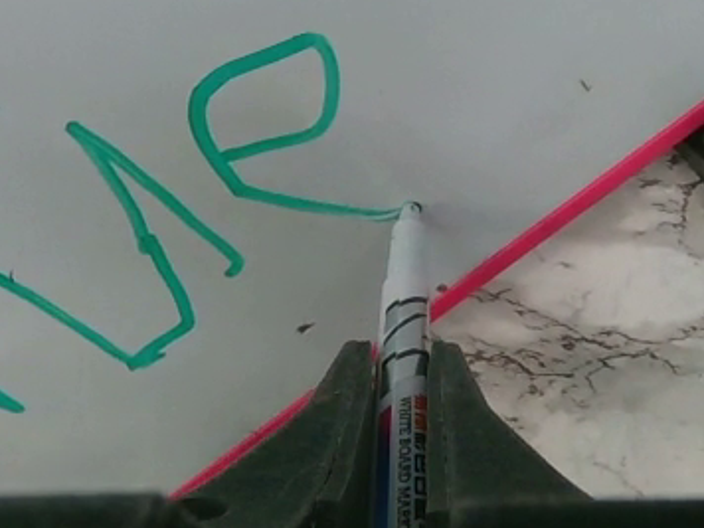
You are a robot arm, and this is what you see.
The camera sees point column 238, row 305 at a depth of 7.6 inches.
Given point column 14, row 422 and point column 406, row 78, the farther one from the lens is point column 14, row 422.
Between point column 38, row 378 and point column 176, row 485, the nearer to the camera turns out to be point column 38, row 378.
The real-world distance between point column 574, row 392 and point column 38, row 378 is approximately 5.6 inches.
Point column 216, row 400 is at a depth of 8.3 inches.
